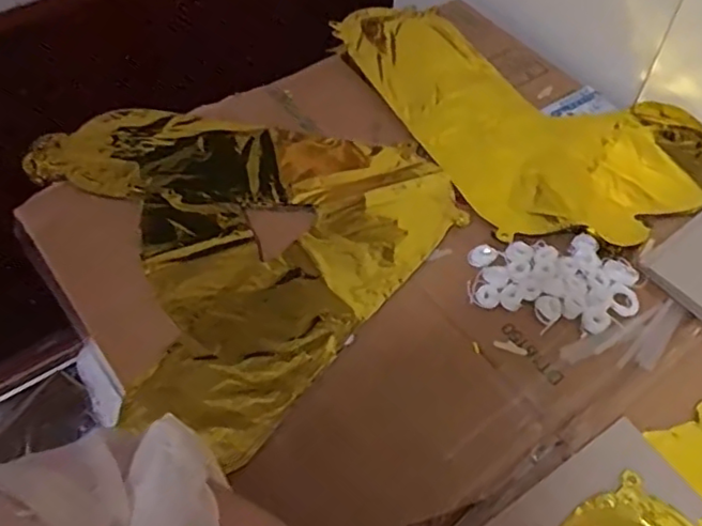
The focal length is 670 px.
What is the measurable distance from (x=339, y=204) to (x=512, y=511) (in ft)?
0.99

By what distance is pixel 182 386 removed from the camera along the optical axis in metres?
0.53

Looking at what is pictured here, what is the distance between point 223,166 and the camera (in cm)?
65.1

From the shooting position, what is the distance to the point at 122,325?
0.71 meters

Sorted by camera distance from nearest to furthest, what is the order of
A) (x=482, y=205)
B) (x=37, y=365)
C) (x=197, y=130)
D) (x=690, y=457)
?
(x=690, y=457) < (x=482, y=205) < (x=197, y=130) < (x=37, y=365)

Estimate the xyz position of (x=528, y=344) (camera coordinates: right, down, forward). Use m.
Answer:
(0.147, 0.068, 0.554)

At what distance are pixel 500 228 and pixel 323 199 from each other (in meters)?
0.17

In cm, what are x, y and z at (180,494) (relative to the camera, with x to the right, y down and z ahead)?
(-9.9, 13.5, 38.8)

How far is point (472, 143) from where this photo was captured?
2.246 ft

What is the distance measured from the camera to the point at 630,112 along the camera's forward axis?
710mm

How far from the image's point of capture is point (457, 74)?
75.3 cm

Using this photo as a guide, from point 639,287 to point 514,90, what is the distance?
28.0cm

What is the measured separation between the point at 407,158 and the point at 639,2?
0.919ft

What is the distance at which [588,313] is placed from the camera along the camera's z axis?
1.849 ft

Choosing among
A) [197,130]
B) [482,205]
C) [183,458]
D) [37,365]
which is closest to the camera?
[183,458]

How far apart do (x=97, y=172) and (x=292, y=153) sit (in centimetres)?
19.1

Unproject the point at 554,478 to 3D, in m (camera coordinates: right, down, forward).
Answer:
(0.150, 0.158, 0.490)

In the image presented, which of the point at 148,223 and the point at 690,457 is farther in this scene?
the point at 148,223

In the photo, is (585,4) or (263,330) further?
(585,4)

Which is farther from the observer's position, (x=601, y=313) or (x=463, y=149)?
(x=463, y=149)

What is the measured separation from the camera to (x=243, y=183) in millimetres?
643

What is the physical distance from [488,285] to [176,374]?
27.3 cm

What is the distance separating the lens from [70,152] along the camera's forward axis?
2.169 feet
